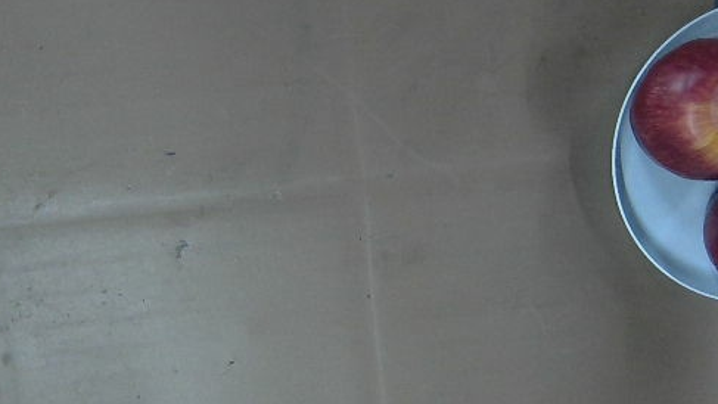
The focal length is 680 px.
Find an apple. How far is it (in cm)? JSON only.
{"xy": [711, 101], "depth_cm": 35.8}
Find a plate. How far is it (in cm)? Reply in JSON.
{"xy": [662, 207], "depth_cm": 43.0}
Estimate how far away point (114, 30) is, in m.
0.425
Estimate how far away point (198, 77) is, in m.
0.429
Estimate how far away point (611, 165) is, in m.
0.433
